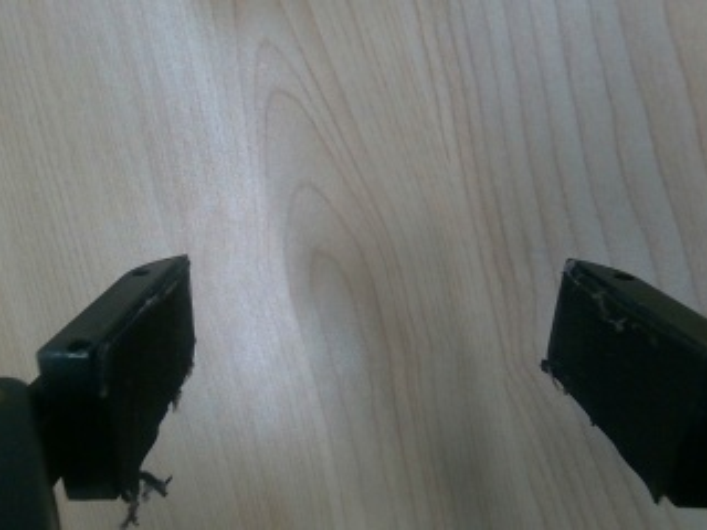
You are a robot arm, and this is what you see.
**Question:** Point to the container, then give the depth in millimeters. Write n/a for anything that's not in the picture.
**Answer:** n/a

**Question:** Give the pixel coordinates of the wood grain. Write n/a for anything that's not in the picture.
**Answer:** x=376, y=221

